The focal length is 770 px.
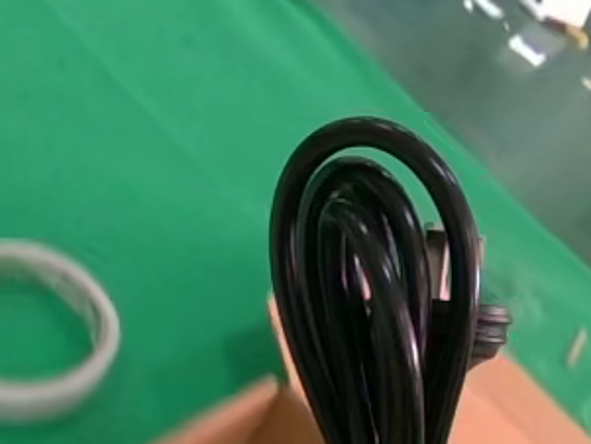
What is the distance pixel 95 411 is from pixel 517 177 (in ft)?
7.861

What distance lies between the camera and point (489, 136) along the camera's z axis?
8.936 feet

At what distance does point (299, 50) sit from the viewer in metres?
0.722

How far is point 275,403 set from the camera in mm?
353

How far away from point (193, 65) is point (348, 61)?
18.5cm

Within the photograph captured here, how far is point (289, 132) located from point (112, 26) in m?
0.155

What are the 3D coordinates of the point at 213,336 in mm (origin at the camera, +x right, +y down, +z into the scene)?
(-45, 63, 423)

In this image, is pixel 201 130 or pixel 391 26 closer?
pixel 201 130

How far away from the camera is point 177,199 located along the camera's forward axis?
0.494 m

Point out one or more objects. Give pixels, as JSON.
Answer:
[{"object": "cord", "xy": [372, 309]}]

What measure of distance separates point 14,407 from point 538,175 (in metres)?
2.529

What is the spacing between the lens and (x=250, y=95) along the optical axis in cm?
62.5

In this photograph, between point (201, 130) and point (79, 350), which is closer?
point (79, 350)

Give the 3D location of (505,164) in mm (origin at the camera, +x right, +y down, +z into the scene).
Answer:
(725, -199, 2624)

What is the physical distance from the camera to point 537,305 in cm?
58.5

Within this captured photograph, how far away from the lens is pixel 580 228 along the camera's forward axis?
251.8cm

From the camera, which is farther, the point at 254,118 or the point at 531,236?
the point at 531,236

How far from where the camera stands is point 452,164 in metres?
0.692
